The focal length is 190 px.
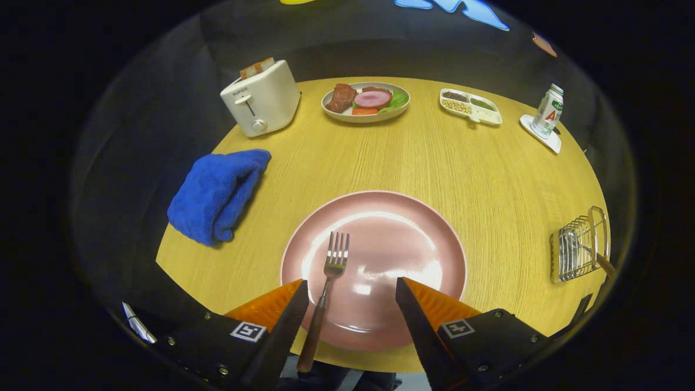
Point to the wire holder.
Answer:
(579, 245)

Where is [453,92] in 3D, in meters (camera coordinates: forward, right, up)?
(0.408, 0.304, 0.353)

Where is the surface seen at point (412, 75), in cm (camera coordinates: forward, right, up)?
(48.6, 21.4, 47.2)

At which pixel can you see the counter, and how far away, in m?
(501, 182), 0.239 m

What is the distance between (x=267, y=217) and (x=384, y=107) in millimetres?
338

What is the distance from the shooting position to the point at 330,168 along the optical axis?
12.21 inches

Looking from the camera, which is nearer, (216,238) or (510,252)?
(510,252)

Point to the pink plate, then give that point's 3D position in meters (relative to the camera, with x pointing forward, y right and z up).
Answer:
[407,235], at (0.215, 0.072, -0.055)

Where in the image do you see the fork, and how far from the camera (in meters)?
(327, 285), 0.193 meters

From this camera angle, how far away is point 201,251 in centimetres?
25.7

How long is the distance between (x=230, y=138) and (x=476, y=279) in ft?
2.094

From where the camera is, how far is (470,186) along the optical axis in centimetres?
24.9

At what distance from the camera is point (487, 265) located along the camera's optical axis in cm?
18.0

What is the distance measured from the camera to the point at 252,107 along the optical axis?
31.1cm

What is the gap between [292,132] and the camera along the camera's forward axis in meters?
0.390

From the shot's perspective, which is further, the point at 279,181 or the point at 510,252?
the point at 279,181

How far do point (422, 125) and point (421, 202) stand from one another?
22.6 cm

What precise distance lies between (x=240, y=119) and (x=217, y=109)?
42.6 centimetres

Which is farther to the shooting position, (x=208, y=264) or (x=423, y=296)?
(x=208, y=264)

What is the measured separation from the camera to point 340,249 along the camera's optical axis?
0.220 metres

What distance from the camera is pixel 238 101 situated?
0.913 feet
